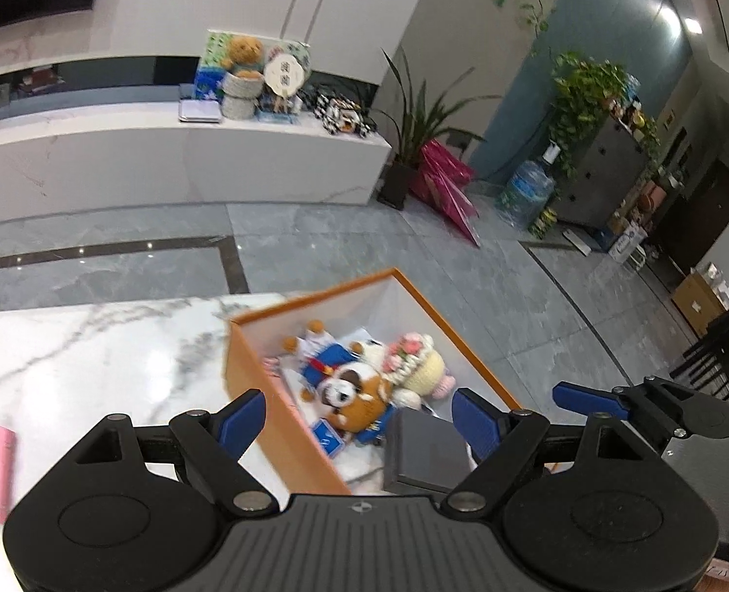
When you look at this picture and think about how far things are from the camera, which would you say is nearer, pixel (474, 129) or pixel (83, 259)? pixel (83, 259)
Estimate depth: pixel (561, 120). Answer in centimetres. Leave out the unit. 168
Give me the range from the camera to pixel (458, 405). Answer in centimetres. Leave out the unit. 13
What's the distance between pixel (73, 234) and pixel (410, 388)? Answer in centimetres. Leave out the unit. 112
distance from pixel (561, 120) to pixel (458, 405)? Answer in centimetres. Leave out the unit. 216
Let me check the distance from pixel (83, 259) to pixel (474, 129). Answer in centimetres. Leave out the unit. 183
